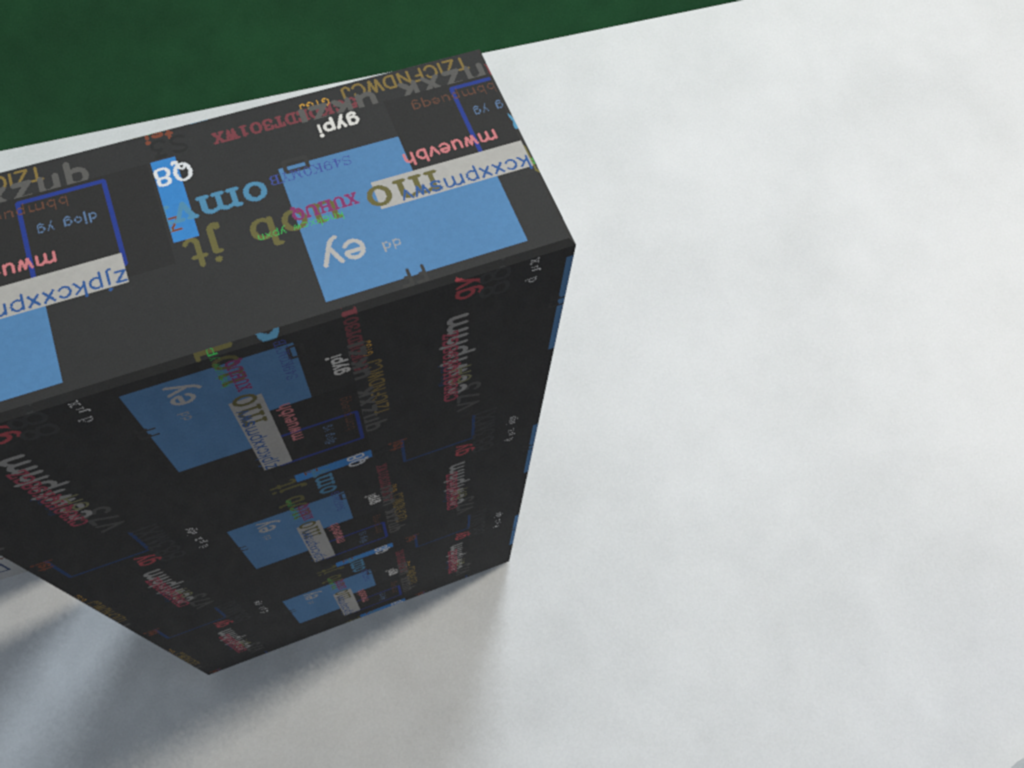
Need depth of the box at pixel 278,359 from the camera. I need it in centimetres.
about 11.7 centimetres
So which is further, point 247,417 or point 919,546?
point 919,546
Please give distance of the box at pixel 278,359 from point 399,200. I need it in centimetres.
about 2.6 centimetres
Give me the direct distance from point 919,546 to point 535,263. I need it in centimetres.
about 20.7 centimetres
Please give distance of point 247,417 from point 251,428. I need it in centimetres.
about 0.4 centimetres
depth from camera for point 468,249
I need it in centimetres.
about 11.8 centimetres
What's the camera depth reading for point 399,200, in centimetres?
about 12.0 centimetres
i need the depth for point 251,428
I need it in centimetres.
about 13.1 centimetres
